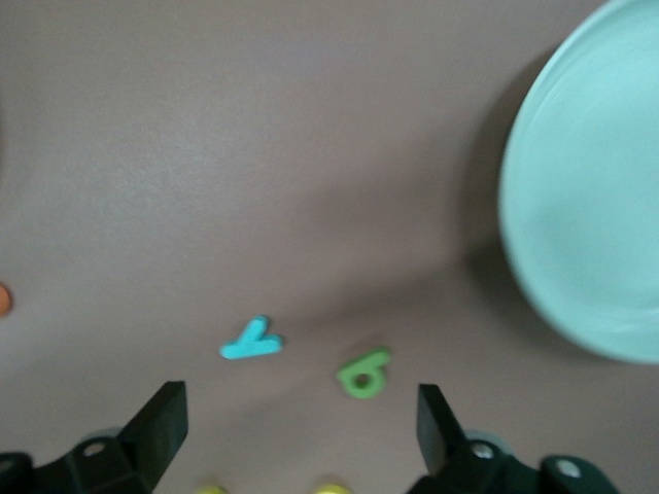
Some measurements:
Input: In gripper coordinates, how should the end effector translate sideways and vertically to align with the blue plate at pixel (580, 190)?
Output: 15.1 centimetres right; 8.5 centimetres up.
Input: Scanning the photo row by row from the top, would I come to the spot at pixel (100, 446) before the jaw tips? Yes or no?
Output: No.
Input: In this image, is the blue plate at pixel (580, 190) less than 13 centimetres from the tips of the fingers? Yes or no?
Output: No.
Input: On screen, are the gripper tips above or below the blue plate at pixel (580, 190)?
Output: Below.
